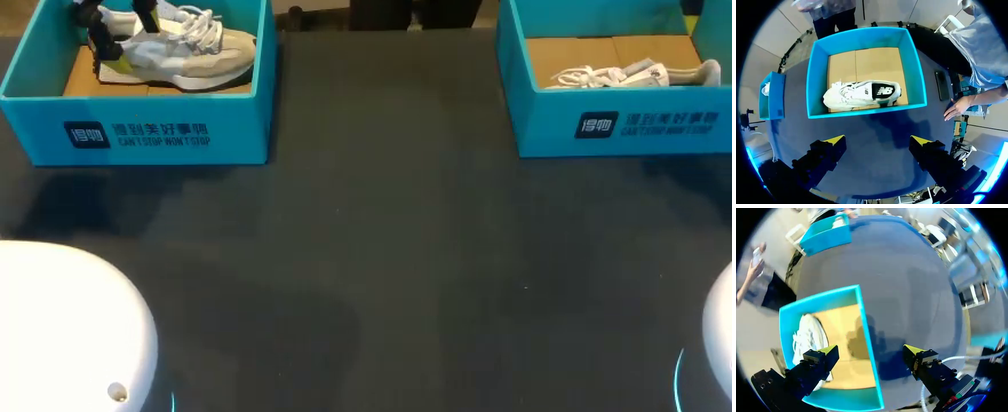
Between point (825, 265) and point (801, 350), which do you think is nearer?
point (801, 350)

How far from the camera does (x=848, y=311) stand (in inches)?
13.27

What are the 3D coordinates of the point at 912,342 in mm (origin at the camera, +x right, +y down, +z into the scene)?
(169, 123, 326)

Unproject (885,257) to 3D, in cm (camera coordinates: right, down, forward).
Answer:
(7.6, -28.4, 40.2)

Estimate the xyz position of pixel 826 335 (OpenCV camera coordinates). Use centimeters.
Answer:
(-17.5, 9.2, 31.4)

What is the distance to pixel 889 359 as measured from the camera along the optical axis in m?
0.31

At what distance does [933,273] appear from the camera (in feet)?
1.31

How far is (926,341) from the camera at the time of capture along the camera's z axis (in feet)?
1.08

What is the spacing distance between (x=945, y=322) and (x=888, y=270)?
0.40 metres

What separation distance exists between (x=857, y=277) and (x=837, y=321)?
20.4cm

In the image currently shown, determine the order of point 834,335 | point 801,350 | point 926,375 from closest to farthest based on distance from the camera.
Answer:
point 926,375
point 801,350
point 834,335

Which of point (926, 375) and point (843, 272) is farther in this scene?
point (843, 272)

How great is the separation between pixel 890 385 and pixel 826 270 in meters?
0.61

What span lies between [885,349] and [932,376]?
29.5 cm

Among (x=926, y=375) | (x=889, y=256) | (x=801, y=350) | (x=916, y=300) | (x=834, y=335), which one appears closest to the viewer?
(x=926, y=375)

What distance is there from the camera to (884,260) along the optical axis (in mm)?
397

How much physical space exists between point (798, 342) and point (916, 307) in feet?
1.55

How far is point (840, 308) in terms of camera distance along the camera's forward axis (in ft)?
1.11

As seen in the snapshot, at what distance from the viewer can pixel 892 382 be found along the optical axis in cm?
28.9

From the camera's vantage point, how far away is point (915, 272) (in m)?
0.39

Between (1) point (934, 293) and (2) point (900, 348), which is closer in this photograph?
(2) point (900, 348)

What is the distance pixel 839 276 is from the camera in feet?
1.22

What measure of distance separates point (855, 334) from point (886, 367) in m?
0.18
